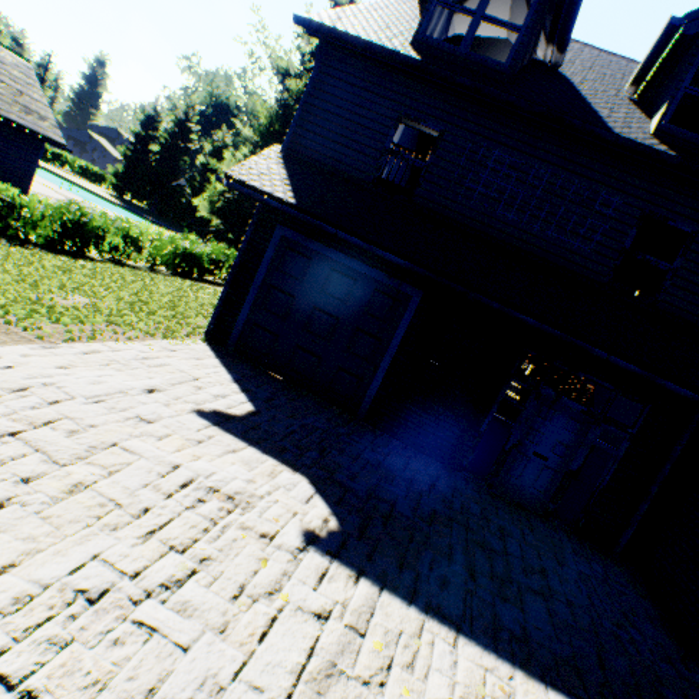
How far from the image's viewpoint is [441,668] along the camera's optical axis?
3.99 m

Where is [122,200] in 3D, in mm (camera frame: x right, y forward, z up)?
(-25836, 54541, 17076)

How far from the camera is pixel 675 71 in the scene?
9005mm

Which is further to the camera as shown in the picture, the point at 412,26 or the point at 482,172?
the point at 412,26

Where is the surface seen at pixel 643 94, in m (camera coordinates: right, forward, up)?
(6.32, 9.55, 5.47)

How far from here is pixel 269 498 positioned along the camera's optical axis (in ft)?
17.5

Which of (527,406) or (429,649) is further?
(527,406)

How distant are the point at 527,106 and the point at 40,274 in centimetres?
1123

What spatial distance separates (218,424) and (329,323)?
153 inches

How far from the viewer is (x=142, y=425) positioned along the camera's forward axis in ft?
18.8

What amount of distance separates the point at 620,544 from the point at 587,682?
466 cm

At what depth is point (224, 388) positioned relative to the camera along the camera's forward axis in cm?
813

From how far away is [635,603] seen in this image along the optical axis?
6840mm

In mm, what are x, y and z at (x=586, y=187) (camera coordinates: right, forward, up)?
(4433, 8355, 3022)

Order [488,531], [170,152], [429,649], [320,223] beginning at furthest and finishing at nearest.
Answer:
1. [170,152]
2. [320,223]
3. [488,531]
4. [429,649]

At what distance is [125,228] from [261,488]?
16578mm

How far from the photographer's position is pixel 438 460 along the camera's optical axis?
9.33 metres

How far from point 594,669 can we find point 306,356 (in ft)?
23.5

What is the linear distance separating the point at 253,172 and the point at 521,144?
521cm

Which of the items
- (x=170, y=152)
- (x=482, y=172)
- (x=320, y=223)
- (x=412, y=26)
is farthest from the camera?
(x=170, y=152)

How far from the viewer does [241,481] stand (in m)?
5.46

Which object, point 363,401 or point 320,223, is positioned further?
point 363,401

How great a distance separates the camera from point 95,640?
3169mm
